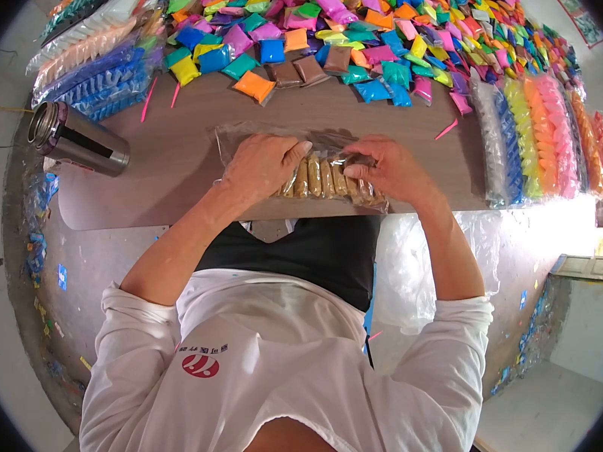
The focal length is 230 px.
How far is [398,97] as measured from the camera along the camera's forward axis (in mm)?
374

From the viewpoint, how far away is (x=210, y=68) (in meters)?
0.34

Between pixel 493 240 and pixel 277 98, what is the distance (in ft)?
3.00

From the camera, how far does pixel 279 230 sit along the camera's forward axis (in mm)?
988

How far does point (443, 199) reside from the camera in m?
0.27

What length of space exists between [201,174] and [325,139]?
0.699 ft

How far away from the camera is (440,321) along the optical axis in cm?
29.6

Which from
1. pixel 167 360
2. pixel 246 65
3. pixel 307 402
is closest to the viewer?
pixel 307 402

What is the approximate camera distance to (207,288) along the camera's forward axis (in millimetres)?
400

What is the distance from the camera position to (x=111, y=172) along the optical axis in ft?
1.05

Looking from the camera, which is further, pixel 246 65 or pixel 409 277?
pixel 409 277

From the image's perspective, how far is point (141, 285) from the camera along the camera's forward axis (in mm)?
233

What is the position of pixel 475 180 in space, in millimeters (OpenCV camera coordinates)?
(398, -103, 413)

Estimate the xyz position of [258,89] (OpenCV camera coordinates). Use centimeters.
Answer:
(-7.6, -23.8, 34.8)

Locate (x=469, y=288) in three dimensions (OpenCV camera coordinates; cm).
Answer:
(24.2, 9.2, 26.1)

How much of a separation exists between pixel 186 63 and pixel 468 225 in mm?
843

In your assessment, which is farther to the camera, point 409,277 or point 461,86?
point 409,277

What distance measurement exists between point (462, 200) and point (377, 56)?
348 millimetres

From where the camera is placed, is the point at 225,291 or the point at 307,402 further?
the point at 225,291

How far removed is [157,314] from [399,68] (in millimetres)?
577

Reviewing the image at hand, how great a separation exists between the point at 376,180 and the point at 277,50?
325mm

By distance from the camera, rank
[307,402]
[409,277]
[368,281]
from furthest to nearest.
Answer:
[409,277]
[368,281]
[307,402]

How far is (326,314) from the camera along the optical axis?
0.36 m
